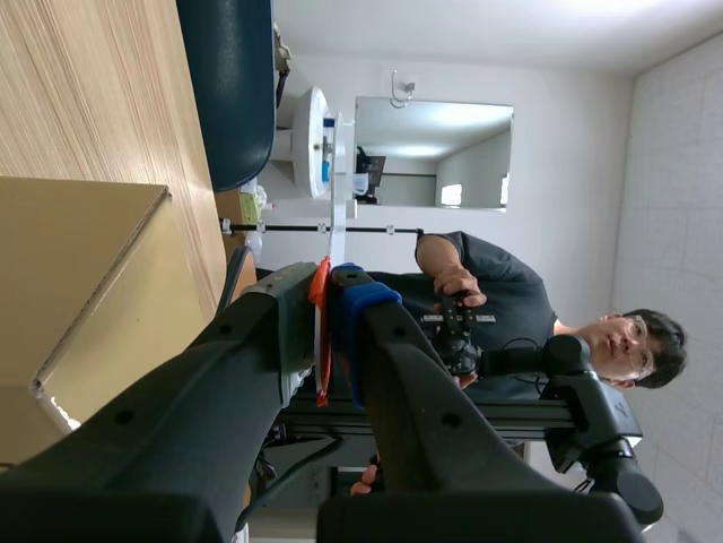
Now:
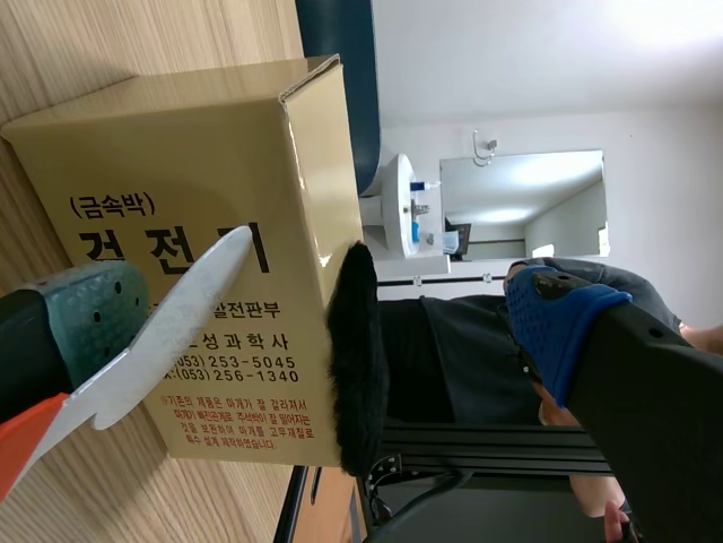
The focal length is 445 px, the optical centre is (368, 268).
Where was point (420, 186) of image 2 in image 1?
[334, 123]
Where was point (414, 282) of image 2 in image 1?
[318, 228]
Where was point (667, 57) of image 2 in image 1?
[581, 24]
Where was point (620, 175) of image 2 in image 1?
[526, 133]
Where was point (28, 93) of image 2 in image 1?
out of view
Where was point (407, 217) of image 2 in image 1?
[317, 155]
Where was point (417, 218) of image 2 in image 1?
[328, 157]
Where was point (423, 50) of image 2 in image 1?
out of view
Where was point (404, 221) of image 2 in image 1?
[314, 159]
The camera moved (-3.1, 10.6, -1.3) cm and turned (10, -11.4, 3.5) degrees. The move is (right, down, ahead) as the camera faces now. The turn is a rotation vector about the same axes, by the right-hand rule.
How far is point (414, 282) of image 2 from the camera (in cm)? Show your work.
Same point in image 1: (318, 228)
Lens distortion: small
Without the rotation = (318, 228) rotated by (-10, 11.4, -3.5) degrees = (407, 306)
Disparity in y = 306 - 282 = 24 px
Pixels from centre = 306 - 268 = 38 px
Depth = (focal length * move down - pixels from centre * move ahead) / disparity = (445 * 10.6 - 38 * (-1.3)) / 24 = (4717 - (-49.4)) / 24 = 4766.4 / 24 = 198.6 cm
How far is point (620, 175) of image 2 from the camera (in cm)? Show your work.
Same point in image 1: (526, 133)
Lens distortion: small
Without the rotation = (526, 133) rotated by (-10, 11.4, -3.5) degrees = (619, 193)
Disparity in y = 193 - 175 = 18 px
Pixels from centre = 193 - 268 = -75 px
Depth = (focal length * move down - pixels from centre * move ahead) / disparity = (445 * 10.6 - (-75) * (-1.3)) / 18 = (4717 - 97.5) / 18 = 4619.5 / 18 = 256.6 cm
